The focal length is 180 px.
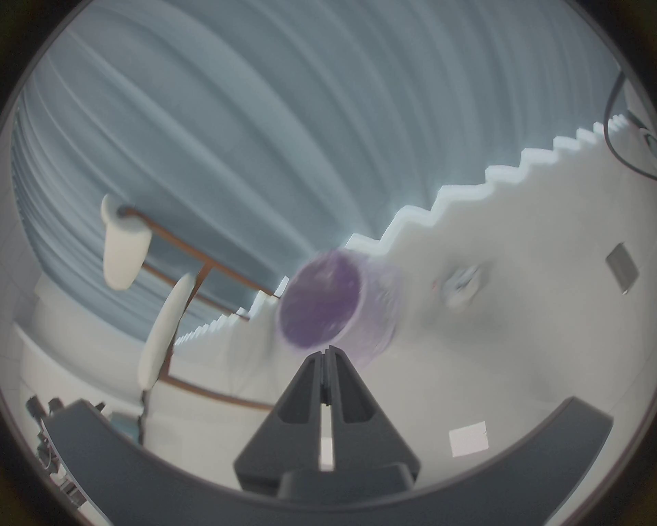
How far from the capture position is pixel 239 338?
34.53 inches

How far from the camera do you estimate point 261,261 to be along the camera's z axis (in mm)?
682

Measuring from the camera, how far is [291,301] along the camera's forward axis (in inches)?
17.57

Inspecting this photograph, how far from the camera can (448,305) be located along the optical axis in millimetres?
403

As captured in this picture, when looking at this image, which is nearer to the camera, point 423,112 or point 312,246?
point 423,112

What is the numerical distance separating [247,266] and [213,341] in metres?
0.78

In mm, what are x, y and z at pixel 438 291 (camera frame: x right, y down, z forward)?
(306, 77, 438)

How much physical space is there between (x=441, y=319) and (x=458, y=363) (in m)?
0.12

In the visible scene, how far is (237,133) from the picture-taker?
0.38 metres

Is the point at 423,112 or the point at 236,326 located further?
the point at 236,326

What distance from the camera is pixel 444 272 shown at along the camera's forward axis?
1.488ft

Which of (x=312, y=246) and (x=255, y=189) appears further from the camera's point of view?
(x=312, y=246)

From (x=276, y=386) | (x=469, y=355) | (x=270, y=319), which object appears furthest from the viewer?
(x=270, y=319)

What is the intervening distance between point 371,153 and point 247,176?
0.38 m

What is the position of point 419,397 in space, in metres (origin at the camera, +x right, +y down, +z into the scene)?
(0.218, 0.319, 0.332)

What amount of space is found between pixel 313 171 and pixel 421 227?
1.367ft

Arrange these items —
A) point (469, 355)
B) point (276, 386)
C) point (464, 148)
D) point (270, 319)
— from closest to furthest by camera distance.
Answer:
point (469, 355) < point (464, 148) < point (276, 386) < point (270, 319)

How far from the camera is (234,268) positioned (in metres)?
0.64

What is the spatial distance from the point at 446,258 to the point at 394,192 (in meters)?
0.29

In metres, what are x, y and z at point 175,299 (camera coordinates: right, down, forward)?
(-0.437, 0.102, 0.406)

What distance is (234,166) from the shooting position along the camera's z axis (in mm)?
426

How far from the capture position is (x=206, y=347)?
1031mm

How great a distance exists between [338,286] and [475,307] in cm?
35.7
